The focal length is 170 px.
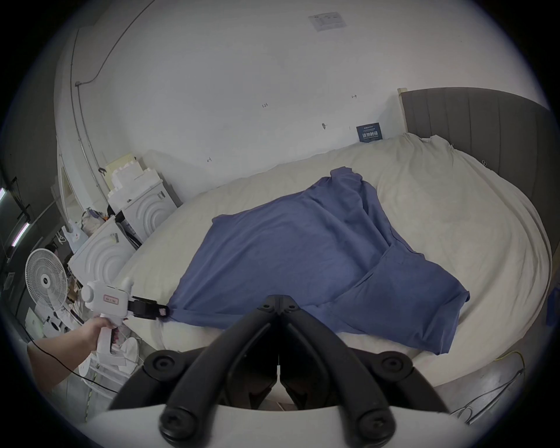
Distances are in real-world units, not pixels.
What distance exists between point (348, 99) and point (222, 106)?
906 mm

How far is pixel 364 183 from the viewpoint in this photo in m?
0.450

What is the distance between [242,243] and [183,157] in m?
1.353

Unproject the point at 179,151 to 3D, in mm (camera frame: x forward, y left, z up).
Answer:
(1280, 946, 689)

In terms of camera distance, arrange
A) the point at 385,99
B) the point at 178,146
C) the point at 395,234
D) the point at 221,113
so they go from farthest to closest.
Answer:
the point at 178,146
the point at 221,113
the point at 385,99
the point at 395,234

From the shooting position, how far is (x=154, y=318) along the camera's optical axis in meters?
0.293

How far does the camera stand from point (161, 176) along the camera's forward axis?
58.12 inches

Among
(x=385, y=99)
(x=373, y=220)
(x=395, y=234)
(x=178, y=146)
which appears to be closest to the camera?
(x=395, y=234)

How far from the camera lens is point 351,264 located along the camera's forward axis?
28.7 centimetres

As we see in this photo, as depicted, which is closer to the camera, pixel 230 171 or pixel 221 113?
pixel 221 113

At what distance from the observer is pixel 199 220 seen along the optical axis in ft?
2.632

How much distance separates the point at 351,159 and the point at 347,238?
0.547 metres

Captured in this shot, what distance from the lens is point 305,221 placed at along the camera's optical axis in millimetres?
442

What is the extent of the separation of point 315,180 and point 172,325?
0.688m

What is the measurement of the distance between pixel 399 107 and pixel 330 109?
50.9 centimetres

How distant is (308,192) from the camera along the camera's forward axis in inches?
21.24

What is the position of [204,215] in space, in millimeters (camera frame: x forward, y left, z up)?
(846, 415, 51)

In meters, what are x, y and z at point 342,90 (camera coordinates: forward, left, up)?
(0.813, -0.414, 0.888)

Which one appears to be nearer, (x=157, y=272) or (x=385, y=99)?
(x=157, y=272)

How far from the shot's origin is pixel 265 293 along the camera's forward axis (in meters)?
0.307

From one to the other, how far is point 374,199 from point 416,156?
373 mm

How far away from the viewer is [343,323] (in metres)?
0.209
